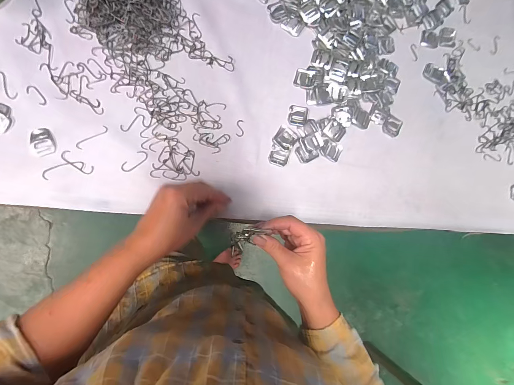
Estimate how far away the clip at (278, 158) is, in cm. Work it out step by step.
Edge pixels: (268, 158), (288, 158)
Real size ≈ 3.3 cm
Size in the image = 288 − 268 = 20 px
Focal length ≈ 270 px
Distance = focal length × real size ÷ size in the image = 270 × 3.3 ÷ 20 = 44.5 cm
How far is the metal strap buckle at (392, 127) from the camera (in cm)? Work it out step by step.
Edge pixels: (397, 118), (386, 134)
Real size ≈ 3.5 cm
Size in the image = √((397 − 386)² + (134 − 118)²) = 19 px
Distance = focal length × real size ÷ size in the image = 270 × 3.5 ÷ 19 = 49.7 cm
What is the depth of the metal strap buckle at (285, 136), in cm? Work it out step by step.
Edge pixels: (276, 133), (294, 145)
Real size ≈ 3.6 cm
Size in the image = √((294 − 276)² + (145 − 133)²) = 22 px
Distance = focal length × real size ÷ size in the image = 270 × 3.6 ÷ 22 = 44.2 cm
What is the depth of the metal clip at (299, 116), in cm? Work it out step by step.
Edge pixels: (299, 106), (296, 126)
Real size ≈ 3.4 cm
Size in the image = √((299 − 296)² + (126 − 106)²) = 20 px
Distance = focal length × real size ÷ size in the image = 270 × 3.4 ÷ 20 = 45.9 cm
